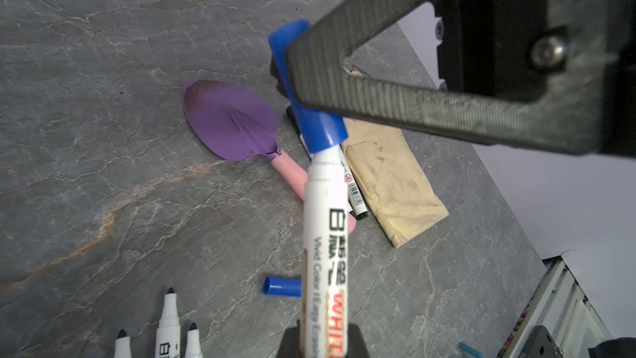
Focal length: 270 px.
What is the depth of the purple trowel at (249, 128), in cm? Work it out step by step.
True size: about 6.5 cm
Opposite edges: (233, 160), (264, 100)
Size in the image = sqrt((264 - 233)^2 + (160 - 100)^2) = 68 px
Distance = focal length * true size / size in the image = 270 * 6.5 / 68 = 25.8 cm
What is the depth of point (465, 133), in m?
0.070
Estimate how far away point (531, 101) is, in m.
0.067
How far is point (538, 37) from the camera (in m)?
0.064
